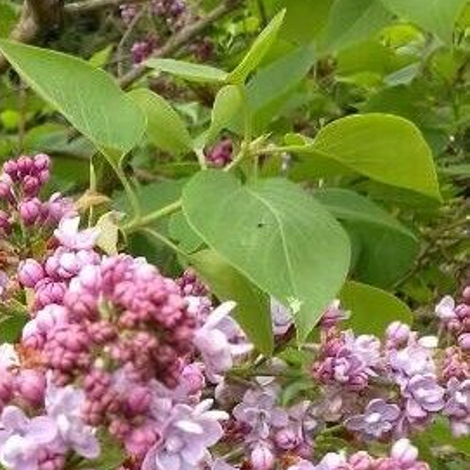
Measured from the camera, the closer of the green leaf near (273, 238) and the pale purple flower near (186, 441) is the pale purple flower.
